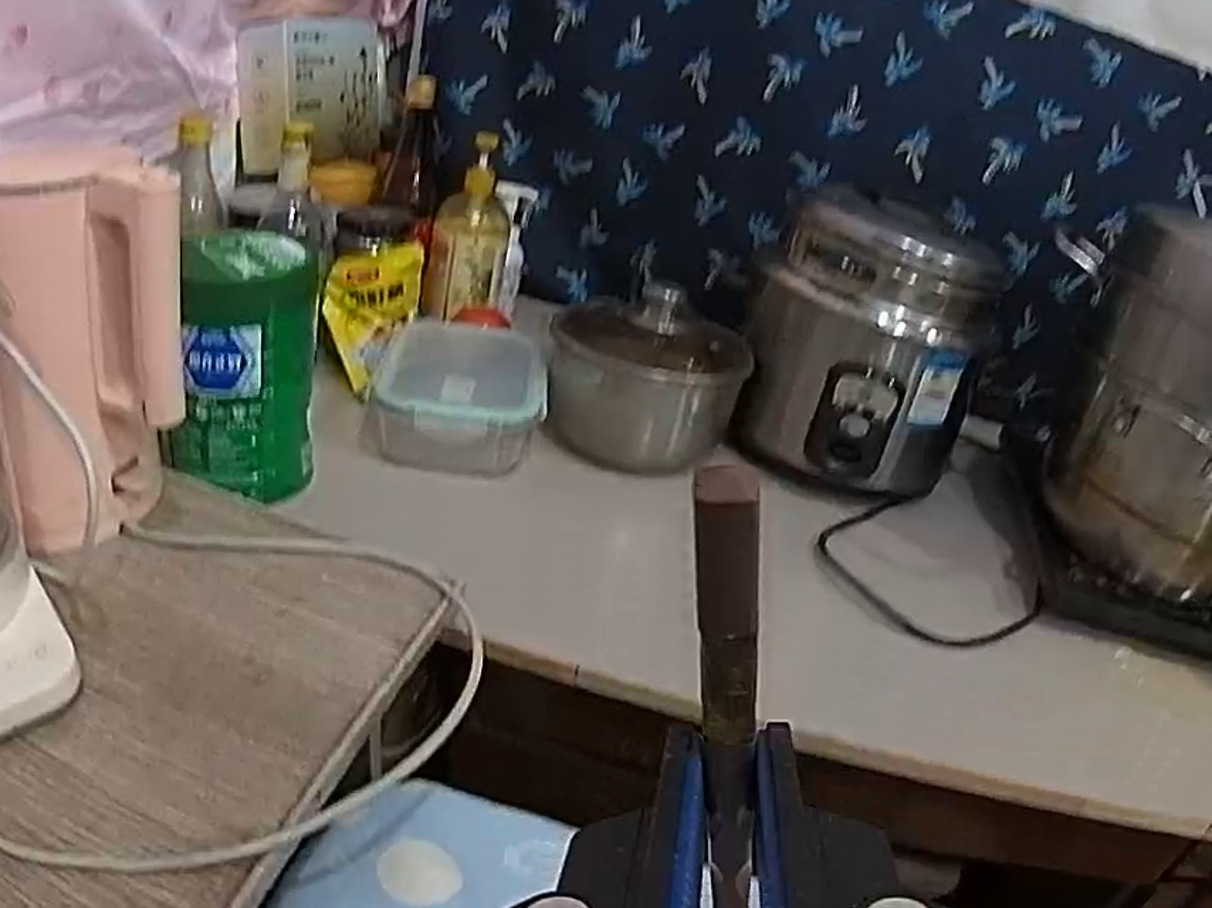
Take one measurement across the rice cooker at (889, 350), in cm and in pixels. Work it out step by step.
Actual size ~ 21.5 cm
Endpoints: (752, 307), (974, 378)
Size in pixels = sqrt((974 - 752)**2 + (378 - 307)**2) = 233 px
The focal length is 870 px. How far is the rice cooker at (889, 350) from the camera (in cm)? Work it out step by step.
Depth = focal length * actual size / size in pixels = 870 * 21.5 / 233 = 80.3 cm
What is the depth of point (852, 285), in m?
0.732
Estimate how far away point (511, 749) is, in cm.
61.5
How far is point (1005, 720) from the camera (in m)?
0.602
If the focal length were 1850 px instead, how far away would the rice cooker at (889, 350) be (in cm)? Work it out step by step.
Depth = focal length * actual size / size in pixels = 1850 * 21.5 / 233 = 170.7 cm
